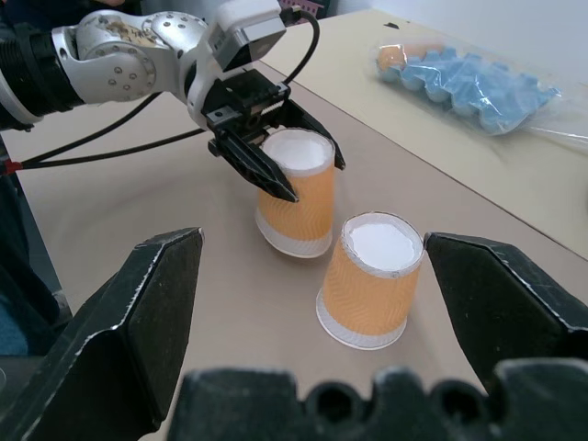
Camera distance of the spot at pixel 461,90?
18.6 inches
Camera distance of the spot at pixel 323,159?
10.7 inches
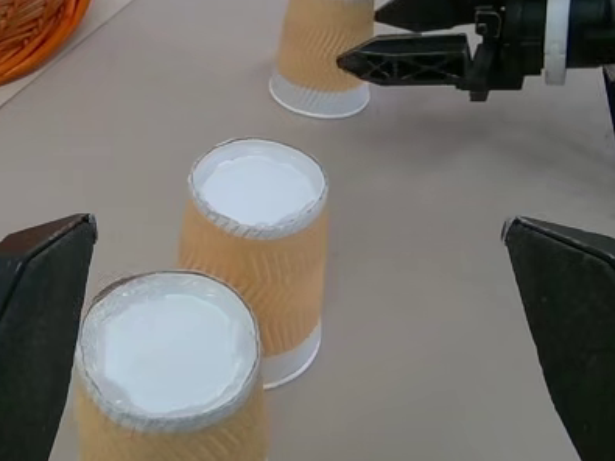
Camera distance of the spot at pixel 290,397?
9.9 inches
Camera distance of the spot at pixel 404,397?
10.2 inches
